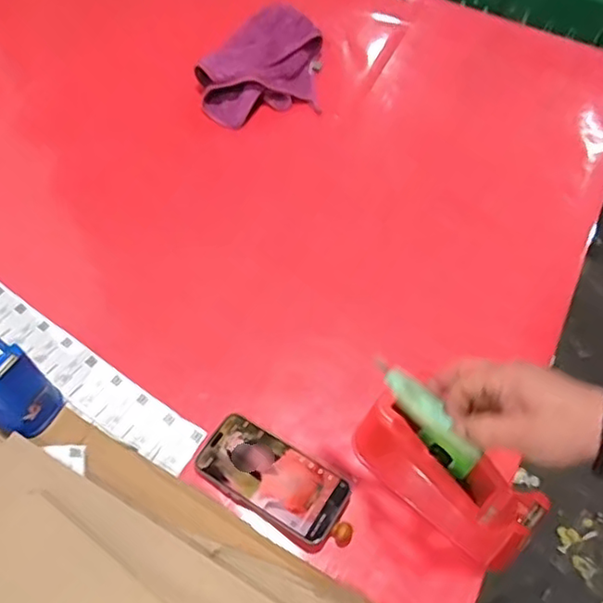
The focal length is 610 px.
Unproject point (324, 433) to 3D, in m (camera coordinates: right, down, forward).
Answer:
(0.027, 0.153, 0.704)

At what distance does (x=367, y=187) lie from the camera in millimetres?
943

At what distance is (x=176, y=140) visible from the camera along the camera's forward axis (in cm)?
99.6

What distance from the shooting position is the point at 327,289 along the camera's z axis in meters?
0.844

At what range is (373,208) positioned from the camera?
0.926 metres

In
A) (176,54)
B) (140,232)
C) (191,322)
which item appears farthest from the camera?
(176,54)

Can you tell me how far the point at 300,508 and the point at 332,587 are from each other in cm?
8.2

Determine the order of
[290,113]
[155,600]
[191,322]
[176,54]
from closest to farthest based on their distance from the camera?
[155,600]
[191,322]
[290,113]
[176,54]

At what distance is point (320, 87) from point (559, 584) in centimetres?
116.8

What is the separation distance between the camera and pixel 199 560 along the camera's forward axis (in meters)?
0.580

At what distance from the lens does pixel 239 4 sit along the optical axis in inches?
45.97

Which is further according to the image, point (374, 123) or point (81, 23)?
point (81, 23)

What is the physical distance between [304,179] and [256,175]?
0.246ft

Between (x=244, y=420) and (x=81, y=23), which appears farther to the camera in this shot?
(x=81, y=23)

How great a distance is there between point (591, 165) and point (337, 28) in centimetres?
52.9

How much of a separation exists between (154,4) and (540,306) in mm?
915

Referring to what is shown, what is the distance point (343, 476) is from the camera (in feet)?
2.201

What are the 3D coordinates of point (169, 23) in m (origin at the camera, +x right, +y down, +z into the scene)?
(-0.252, -0.531, 1.171)

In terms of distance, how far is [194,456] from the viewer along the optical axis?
67.2cm

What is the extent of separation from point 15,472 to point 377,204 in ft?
1.996

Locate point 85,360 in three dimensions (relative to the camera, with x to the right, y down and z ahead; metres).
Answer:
(-0.261, 0.072, 0.731)

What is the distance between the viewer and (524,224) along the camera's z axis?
91.0 cm
